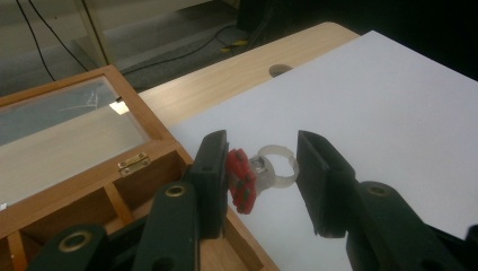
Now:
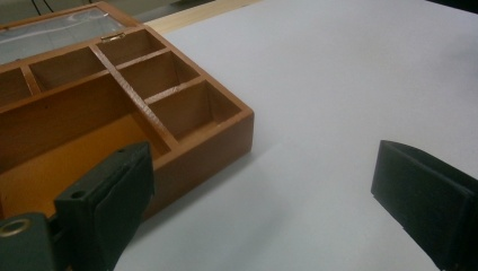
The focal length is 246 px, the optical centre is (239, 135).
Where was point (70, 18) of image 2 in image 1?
[73, 96]
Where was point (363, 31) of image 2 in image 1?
[417, 127]
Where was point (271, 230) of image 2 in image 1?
out of view
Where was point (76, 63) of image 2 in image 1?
[85, 208]
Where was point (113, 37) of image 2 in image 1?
[135, 166]
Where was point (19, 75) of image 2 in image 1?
[5, 242]
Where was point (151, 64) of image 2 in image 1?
hidden
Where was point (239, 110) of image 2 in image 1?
out of view
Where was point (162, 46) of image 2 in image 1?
hidden
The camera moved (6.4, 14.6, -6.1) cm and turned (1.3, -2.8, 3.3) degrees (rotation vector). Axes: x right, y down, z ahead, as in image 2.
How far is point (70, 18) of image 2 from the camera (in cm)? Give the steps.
Match in image 1: (73, 96)
Lens distortion: small
Without the rotation = (73, 96) rotated by (-1.3, 2.8, -3.3) degrees = (89, 112)
Shift in y = 112 − 18 = 94 px
Pixels from centre = 112 − 135 = -23 px
Depth = (focal length × move down − pixels from centre × move ahead) ÷ shift = (246 × 14.6 − (-23) × (-6.1)) ÷ 94 = (3591.6 − 140.3) ÷ 94 = 3451.3 ÷ 94 = 36.7 cm
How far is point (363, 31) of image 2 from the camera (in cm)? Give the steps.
Match in image 1: (417, 127)
Lens distortion: small
Without the rotation = (417, 127) rotated by (-1.3, 2.8, -3.3) degrees = (435, 121)
Shift in y = 121 − 31 = 90 px
Pixels from centre = 121 − 135 = -14 px
Depth = (focal length × move down − pixels from centre × move ahead) ÷ shift = (246 × 14.6 − (-14) × (-6.1)) ÷ 90 = (3591.6 − 85.4) ÷ 90 = 3506.2 ÷ 90 = 39.0 cm
